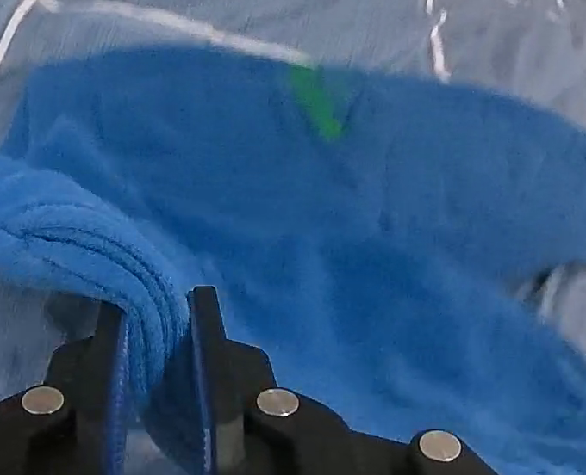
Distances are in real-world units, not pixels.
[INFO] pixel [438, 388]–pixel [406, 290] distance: 5 cm.
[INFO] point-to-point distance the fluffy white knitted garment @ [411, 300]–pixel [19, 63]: No fluffy white knitted garment visible.
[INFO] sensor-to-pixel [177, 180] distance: 26 cm.
